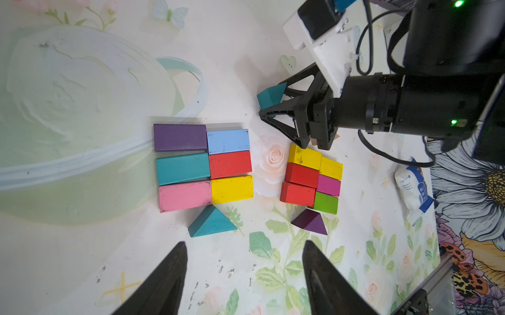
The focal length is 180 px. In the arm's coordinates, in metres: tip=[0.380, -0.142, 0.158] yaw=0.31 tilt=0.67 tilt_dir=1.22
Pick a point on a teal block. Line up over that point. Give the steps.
Teal block: pixel (211, 222)
Where the gripper would land: (199, 201)
Gap right in the image: about 0.012 m
Gap up in the image: about -0.022 m
Image right, in the arm's axes = (cos(yaw), sin(yaw)) = (cos(0.31), sin(0.31)) = (0.952, 0.305)
Image up, in the arm's axes = (-sin(yaw), cos(yaw)) = (-0.305, 0.952)
Move = gap right * image right + gap up * image up = 0.012 * (0.952, 0.305) + (-0.022) * (-0.305, 0.952) = (0.018, -0.017) m
Target = tip + move = (0.380, -0.142) + (0.018, -0.017) = (0.398, -0.159) m
Distance to move = sqrt(0.018^2 + (-0.017)^2) = 0.025 m
Lined up before the move (within 0.02 m)? 0.025 >= 0.02, so no
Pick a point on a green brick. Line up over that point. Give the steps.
Green brick: pixel (325, 202)
Where the gripper would land: (199, 201)
Gap right in the image: about 0.222 m
Gap up in the image: about -0.025 m
Image right, in the arm's axes = (cos(yaw), sin(yaw)) = (cos(0.31), sin(0.31)) = (0.952, 0.305)
Image up, in the arm's axes = (-sin(yaw), cos(yaw)) = (-0.305, 0.952)
Move = gap right * image right + gap up * image up = 0.222 * (0.952, 0.305) + (-0.025) * (-0.305, 0.952) = (0.219, 0.044) m
Target = tip + move = (0.380, -0.142) + (0.219, 0.044) = (0.599, -0.098) m
Distance to move = sqrt(0.219^2 + 0.044^2) = 0.223 m
Lined up before the move (within 0.02 m)? 0.223 >= 0.02, so no
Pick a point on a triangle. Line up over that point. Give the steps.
Triangle: pixel (307, 221)
Where the gripper would land: (199, 201)
Gap right in the image: about 0.170 m
Gap up in the image: about -0.045 m
Image right, in the arm's axes = (cos(yaw), sin(yaw)) = (cos(0.31), sin(0.31)) = (0.952, 0.305)
Image up, in the arm's axes = (-sin(yaw), cos(yaw)) = (-0.305, 0.952)
Move = gap right * image right + gap up * image up = 0.170 * (0.952, 0.305) + (-0.045) * (-0.305, 0.952) = (0.176, 0.009) m
Target = tip + move = (0.380, -0.142) + (0.176, 0.009) = (0.556, -0.133) m
Distance to move = sqrt(0.176^2 + 0.009^2) = 0.176 m
Lined up before the move (within 0.02 m)? 0.176 >= 0.02, so no
